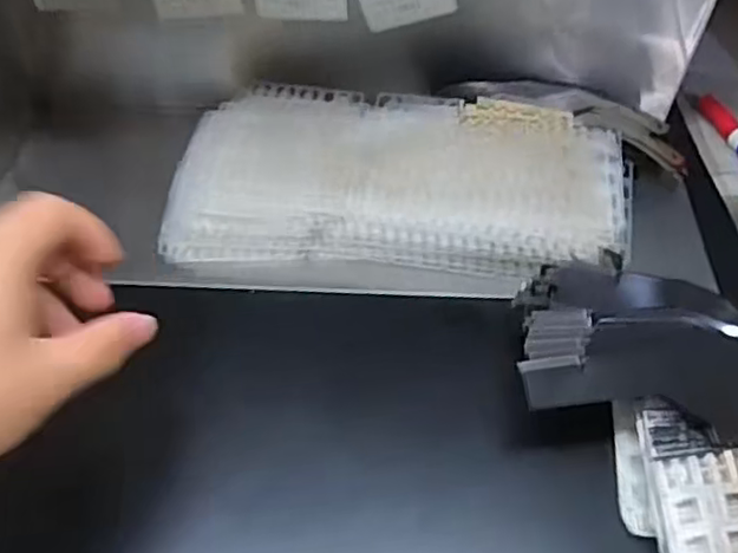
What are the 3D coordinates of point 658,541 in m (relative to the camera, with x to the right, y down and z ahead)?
(0.135, 0.123, 0.337)

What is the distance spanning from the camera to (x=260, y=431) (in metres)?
0.39

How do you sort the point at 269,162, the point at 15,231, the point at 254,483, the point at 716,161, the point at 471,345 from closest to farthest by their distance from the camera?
1. the point at 15,231
2. the point at 254,483
3. the point at 471,345
4. the point at 269,162
5. the point at 716,161

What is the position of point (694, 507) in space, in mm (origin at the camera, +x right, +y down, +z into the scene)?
(148, 105, 329)

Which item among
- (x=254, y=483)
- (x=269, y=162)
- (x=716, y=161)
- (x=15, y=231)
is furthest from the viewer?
(x=716, y=161)

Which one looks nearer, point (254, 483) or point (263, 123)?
point (254, 483)

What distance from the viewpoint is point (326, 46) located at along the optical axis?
0.50 m

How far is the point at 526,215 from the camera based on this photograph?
1.418 ft

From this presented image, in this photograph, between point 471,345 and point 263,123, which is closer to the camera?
point 471,345

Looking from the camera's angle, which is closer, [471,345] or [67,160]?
[471,345]

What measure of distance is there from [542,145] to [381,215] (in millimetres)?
112

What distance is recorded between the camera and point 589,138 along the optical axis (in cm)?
45.9

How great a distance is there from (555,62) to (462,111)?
0.10 m

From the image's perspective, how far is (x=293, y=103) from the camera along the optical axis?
490 mm

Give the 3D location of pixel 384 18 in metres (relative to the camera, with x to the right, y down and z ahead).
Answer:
(0.010, -0.172, 0.485)

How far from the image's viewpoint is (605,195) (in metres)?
0.44

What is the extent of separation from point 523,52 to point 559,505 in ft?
1.03

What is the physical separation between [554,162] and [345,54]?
0.17 metres

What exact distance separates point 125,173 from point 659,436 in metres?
0.44

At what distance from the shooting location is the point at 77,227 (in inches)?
12.18

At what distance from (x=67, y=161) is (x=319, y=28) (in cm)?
21.5

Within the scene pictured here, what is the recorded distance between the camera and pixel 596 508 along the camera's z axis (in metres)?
0.36

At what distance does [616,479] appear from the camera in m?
0.36
